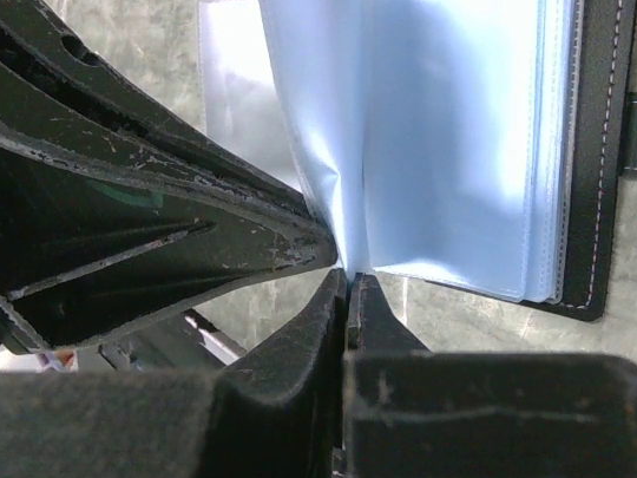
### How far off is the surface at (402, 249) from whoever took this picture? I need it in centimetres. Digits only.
16.5

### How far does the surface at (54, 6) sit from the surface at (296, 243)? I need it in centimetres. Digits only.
28.6

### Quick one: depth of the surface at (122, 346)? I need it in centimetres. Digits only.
35.8

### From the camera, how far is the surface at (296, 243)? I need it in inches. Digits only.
5.6

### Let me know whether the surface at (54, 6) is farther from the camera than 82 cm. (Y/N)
N

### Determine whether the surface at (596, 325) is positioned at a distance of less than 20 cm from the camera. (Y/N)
Y

